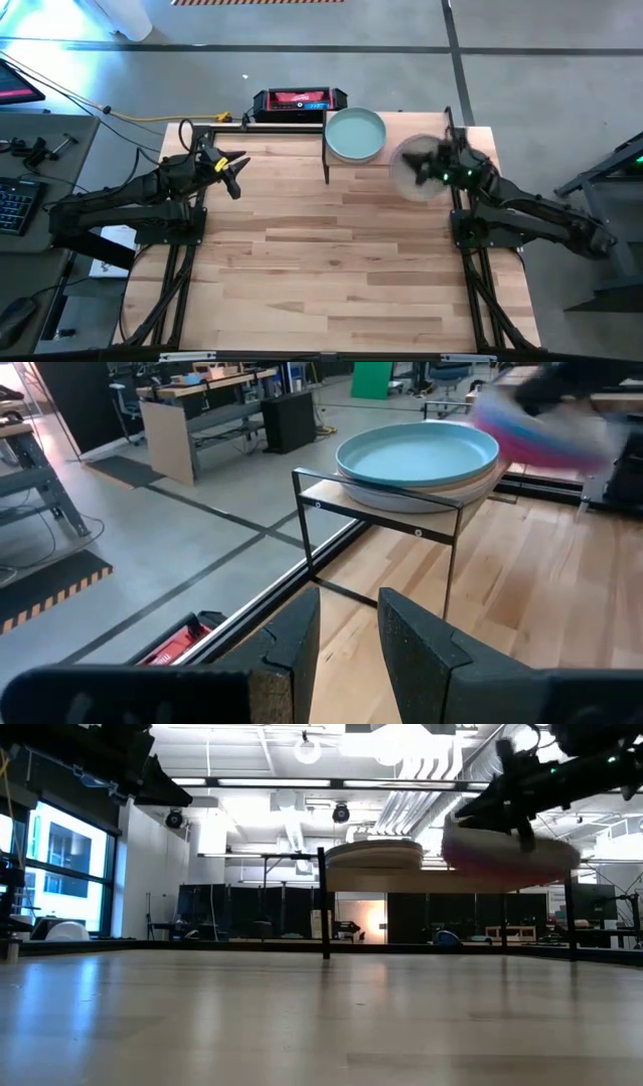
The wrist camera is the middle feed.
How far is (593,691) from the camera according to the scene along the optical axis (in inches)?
1.43

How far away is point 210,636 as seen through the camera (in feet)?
1.33

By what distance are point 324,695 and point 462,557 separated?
1.020ft

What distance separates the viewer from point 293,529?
2366 millimetres

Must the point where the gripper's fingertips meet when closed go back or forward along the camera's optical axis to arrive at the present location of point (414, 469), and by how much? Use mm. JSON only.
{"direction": "forward", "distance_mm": 279}

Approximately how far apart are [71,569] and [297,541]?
5.024 feet

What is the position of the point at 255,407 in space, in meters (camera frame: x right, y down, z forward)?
(-0.758, -1.542, 3.626)

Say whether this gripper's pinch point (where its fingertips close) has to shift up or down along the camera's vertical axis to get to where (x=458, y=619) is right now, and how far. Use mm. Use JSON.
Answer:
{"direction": "down", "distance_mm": 75}

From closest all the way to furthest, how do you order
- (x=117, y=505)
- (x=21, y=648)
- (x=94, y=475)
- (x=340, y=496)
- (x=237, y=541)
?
(x=340, y=496), (x=21, y=648), (x=237, y=541), (x=117, y=505), (x=94, y=475)

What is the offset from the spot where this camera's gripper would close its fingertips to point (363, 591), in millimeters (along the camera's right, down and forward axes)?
(47, 47, 359)

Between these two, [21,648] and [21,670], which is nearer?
[21,670]

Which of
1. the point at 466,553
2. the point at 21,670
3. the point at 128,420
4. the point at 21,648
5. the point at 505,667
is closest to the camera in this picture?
the point at 505,667

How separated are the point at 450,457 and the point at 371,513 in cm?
13.3

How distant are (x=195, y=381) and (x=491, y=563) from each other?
11.341 feet

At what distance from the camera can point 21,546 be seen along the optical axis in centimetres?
246.5

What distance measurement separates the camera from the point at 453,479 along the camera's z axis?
1.029 feet

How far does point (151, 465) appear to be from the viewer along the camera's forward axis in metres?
3.92

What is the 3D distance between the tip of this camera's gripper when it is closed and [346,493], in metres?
0.28

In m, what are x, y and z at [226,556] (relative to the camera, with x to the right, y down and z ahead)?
(-0.641, 0.072, 2.153)

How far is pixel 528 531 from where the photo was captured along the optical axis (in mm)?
558

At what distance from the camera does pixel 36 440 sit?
2.24 metres

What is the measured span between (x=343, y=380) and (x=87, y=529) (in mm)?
4814

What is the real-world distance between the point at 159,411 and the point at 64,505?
49.98 inches

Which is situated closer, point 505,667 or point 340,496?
point 505,667

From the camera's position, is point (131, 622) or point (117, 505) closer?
point (131, 622)

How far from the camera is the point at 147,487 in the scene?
10.933 ft

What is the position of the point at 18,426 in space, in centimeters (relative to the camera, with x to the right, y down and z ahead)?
(-201.1, -78.3, 212.8)
